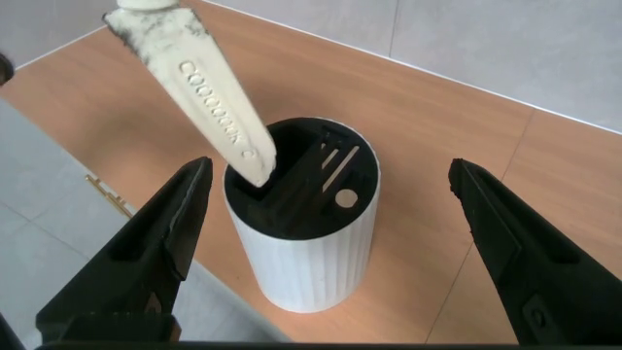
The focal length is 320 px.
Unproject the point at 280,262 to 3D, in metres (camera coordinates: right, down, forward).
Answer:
(-0.028, 0.085, 0.298)

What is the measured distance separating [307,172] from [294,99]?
38.7 centimetres

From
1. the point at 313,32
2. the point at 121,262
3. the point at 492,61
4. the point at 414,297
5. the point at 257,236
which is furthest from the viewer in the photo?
the point at 313,32

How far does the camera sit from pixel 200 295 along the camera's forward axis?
47.10 inches

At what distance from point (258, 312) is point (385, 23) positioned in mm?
609

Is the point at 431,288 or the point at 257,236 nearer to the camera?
the point at 257,236

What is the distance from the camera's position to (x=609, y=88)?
1.651 ft

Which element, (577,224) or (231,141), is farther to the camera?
(577,224)

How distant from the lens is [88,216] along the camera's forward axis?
113.8 centimetres

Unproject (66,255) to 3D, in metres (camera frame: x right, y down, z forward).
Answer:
(-0.880, 0.299, 1.135)

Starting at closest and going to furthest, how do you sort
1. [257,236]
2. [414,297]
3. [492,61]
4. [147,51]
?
1. [147,51]
2. [257,236]
3. [414,297]
4. [492,61]

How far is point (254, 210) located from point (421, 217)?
28.4 centimetres

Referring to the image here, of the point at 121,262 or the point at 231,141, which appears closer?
the point at 121,262

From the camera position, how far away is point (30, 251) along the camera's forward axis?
3.377 feet

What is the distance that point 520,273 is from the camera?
84mm

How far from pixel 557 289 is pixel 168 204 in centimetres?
10.5

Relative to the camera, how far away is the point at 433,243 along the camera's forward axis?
438mm

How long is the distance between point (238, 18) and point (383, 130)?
23.54 inches

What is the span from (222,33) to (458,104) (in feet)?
2.074

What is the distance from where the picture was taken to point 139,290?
0.237 ft

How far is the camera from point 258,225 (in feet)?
0.909

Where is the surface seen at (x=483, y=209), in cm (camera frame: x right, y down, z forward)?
(5.6, 1.2, 10.2)

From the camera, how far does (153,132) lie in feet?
2.043
